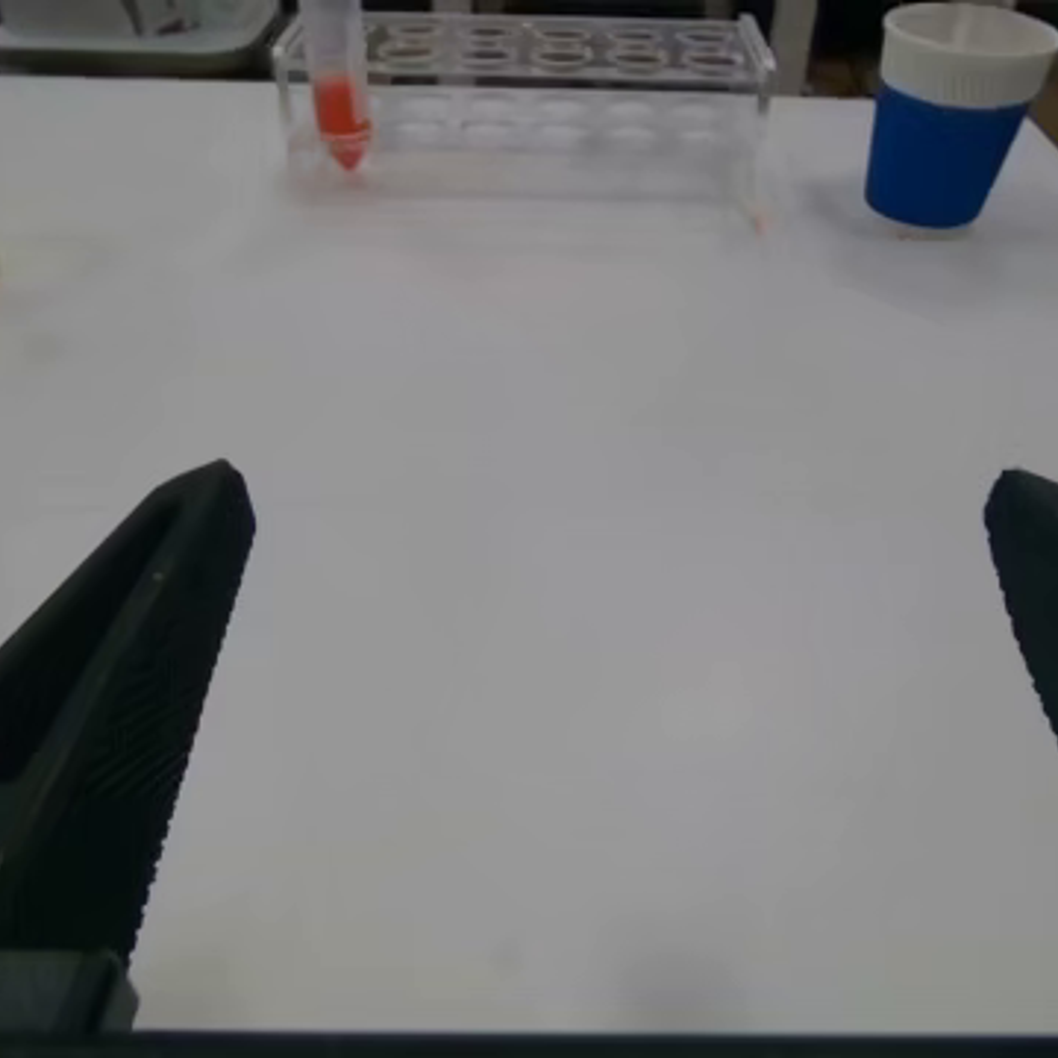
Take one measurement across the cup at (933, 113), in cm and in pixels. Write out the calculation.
Actual size ≈ 6.4 cm
Edge pixels: (878, 107), (1018, 124)
Size in the image = √((1018 - 878)² + (124 - 107)²) = 141 px
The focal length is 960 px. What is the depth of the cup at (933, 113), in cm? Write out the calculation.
Distance = focal length × actual size / size in the image = 960 × 6.4 / 141 = 43.6 cm
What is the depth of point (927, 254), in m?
0.474
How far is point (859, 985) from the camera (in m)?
0.223
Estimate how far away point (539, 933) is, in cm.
23.0
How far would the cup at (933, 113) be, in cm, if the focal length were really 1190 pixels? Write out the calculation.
Distance = focal length × actual size / size in the image = 1190 × 6.4 / 141 = 54.0 cm
